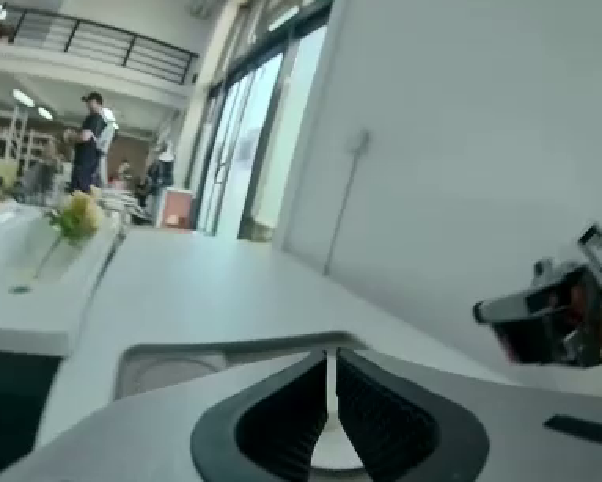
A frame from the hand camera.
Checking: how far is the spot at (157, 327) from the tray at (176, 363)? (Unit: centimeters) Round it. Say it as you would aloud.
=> Ten centimetres.
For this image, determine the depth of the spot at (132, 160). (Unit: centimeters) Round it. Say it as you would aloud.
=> Four hundred thirty-one centimetres.
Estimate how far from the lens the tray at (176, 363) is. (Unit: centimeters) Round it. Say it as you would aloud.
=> Twenty-six centimetres.
